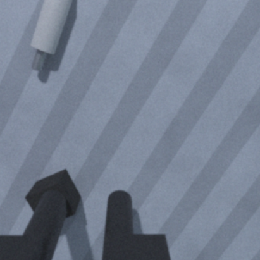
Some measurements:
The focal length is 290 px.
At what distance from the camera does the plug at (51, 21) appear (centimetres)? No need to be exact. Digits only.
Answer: 14
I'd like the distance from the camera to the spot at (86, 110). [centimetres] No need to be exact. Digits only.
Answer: 16
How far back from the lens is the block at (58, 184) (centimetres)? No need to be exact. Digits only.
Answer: 15
